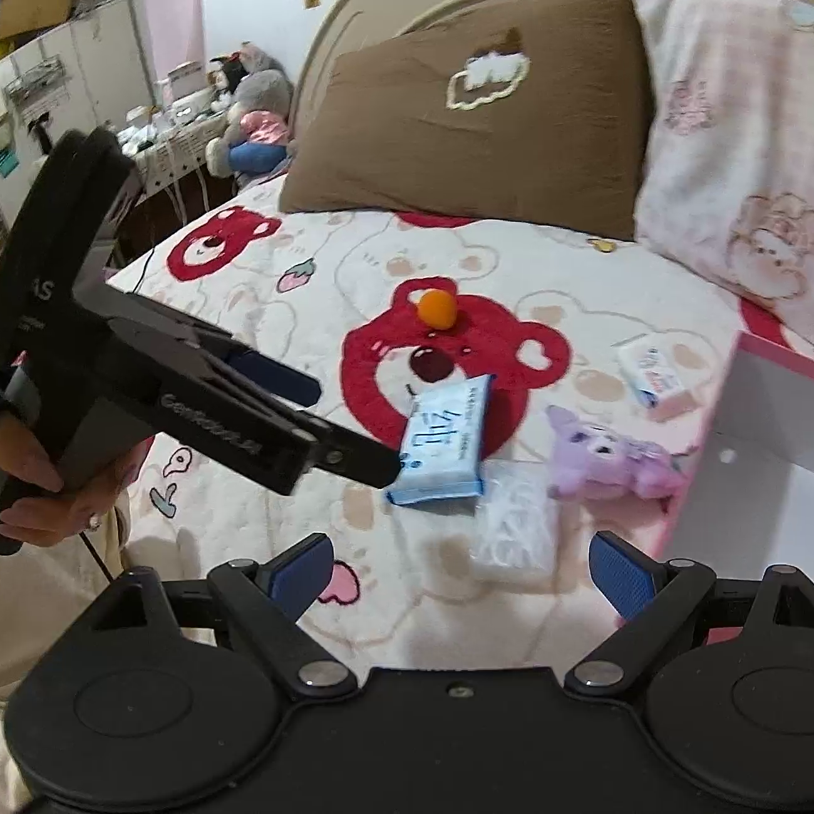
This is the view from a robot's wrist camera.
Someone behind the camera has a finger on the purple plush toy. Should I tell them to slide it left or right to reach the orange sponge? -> Left
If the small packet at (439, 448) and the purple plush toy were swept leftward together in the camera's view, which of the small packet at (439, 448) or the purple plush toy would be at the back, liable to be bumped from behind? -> The purple plush toy
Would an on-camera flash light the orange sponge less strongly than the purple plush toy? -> Yes
